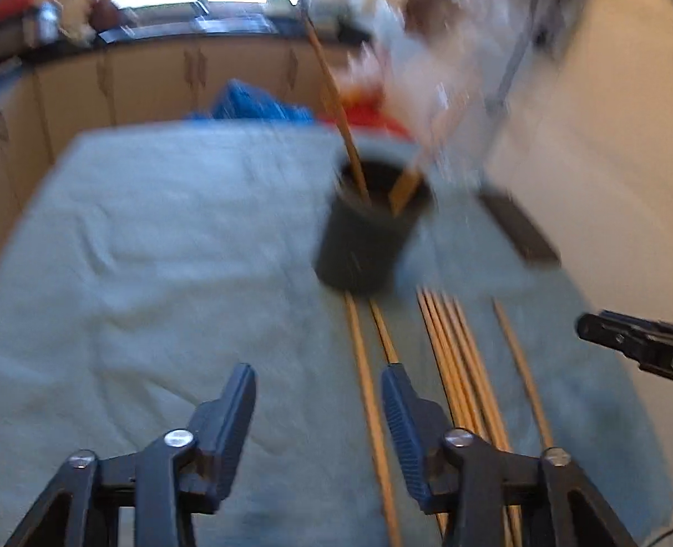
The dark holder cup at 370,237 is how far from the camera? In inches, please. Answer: ~9.7 in
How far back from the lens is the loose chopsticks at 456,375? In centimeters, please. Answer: ~25.8 cm
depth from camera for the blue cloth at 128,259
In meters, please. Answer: ~0.271 m
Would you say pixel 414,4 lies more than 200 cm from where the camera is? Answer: no
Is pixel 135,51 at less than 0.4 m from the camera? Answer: no
